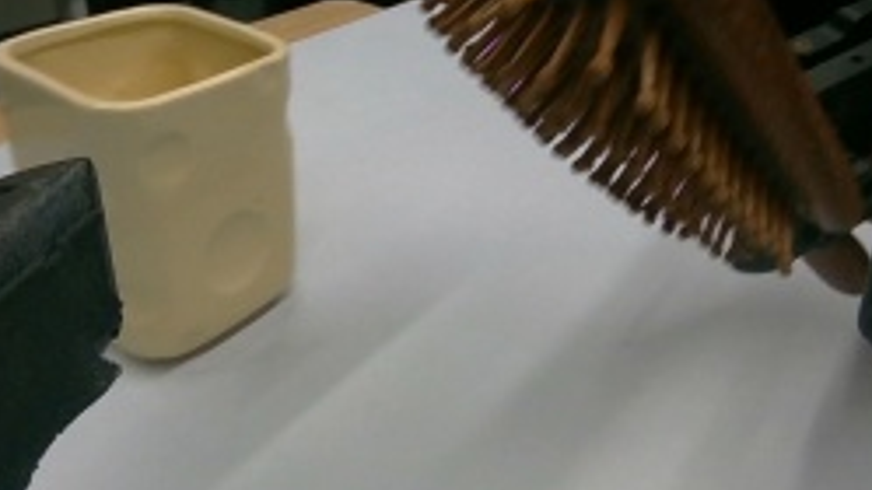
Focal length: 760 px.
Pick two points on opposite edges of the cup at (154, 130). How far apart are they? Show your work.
Physical size ≈ 13.4 cm
Endpoints: (125, 11), (208, 343)
Size in pixels = sqrt((208 - 125)^2 + (343 - 11)^2) = 342 px
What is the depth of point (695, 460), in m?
0.269
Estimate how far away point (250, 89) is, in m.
0.260
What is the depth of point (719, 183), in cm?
16.2
